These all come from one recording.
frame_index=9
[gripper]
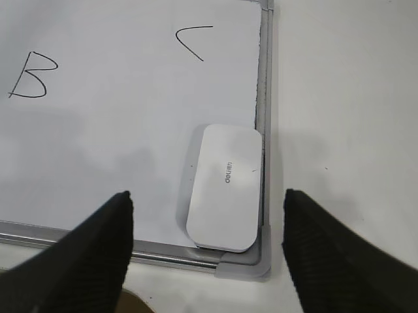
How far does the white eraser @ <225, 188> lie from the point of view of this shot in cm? Roughly 30 centimetres.
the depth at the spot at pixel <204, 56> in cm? Roughly 45 centimetres.
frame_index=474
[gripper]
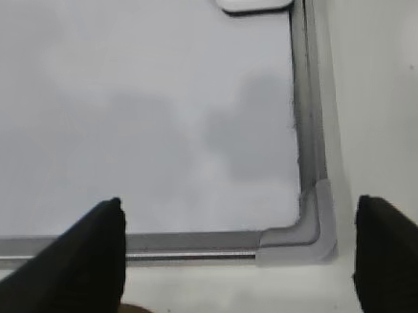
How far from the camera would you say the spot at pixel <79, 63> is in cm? Roughly 34 centimetres.
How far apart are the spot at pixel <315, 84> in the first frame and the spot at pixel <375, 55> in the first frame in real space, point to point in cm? Roughly 12 centimetres.
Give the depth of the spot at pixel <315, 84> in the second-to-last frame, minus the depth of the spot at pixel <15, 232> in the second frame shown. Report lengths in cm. 13 centimetres.
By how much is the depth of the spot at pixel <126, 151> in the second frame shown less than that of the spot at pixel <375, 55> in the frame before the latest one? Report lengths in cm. 16 centimetres.
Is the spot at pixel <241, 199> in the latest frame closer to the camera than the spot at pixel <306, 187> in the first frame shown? Yes.
